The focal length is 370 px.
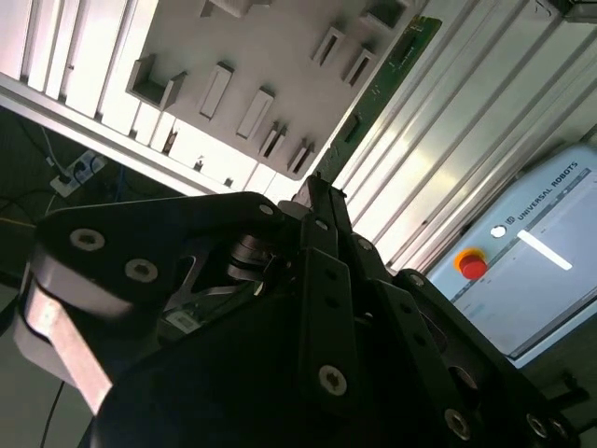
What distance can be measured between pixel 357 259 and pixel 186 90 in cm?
32.9

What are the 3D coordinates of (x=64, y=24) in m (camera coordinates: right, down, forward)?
(-0.229, -0.194, 0.360)

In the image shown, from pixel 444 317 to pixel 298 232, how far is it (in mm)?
52

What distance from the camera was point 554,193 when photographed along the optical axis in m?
0.403

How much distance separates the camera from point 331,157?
0.180 m

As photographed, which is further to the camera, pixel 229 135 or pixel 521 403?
pixel 229 135

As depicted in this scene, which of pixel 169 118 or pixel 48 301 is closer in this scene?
pixel 48 301

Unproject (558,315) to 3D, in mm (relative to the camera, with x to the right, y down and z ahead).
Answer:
(359, 130, 502)

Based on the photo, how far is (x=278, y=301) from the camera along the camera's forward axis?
0.287 feet

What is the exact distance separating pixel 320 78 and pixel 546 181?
0.266 meters

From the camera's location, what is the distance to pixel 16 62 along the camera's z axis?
38.0cm

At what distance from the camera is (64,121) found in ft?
1.355

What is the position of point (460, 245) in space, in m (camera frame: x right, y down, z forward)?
(0.197, 0.030, 0.444)

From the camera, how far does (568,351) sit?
181.4cm

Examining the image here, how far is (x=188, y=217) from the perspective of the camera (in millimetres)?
96

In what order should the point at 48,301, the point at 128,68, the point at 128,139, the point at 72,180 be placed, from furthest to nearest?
1. the point at 72,180
2. the point at 128,139
3. the point at 128,68
4. the point at 48,301

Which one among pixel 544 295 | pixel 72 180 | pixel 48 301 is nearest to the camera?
pixel 48 301

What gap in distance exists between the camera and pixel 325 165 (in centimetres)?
18.1

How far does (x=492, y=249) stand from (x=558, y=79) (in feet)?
0.639

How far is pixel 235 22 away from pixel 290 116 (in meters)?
0.103

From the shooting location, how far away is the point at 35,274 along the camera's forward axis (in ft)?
0.235

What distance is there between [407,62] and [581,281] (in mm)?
463
